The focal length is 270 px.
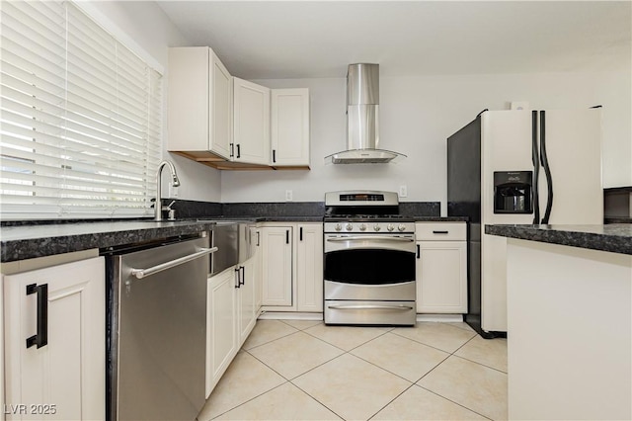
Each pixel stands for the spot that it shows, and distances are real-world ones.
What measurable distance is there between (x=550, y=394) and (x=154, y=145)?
7.51ft

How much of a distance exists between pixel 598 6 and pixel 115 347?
10.9 ft

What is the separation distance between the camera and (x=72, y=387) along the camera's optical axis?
629 millimetres

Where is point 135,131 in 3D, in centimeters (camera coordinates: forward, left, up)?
(172, 114, 49)

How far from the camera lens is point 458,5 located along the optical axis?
6.25 ft

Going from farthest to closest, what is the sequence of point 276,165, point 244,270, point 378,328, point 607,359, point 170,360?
point 276,165 → point 378,328 → point 244,270 → point 170,360 → point 607,359

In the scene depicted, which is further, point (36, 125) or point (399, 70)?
point (399, 70)

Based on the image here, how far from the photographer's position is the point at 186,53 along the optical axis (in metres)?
2.00

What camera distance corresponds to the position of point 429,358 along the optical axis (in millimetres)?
1792

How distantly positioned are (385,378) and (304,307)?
993 mm

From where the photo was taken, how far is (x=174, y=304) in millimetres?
988

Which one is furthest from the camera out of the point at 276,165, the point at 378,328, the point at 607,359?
the point at 276,165

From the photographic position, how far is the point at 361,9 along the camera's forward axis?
195cm

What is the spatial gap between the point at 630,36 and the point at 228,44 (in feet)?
11.0

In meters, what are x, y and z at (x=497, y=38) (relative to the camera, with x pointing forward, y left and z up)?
(2.27, -1.50, 1.43)

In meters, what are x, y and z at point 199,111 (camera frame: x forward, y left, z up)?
(2.01, 0.85, 0.73)

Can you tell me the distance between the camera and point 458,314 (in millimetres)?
2424

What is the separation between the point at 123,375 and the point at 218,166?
2312 mm

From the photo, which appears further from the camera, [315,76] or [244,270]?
[315,76]

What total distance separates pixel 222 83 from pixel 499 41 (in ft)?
7.67

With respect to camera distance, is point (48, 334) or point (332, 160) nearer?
point (48, 334)

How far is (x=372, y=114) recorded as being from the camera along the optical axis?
2.71 m

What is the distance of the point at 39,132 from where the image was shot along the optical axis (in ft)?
3.67
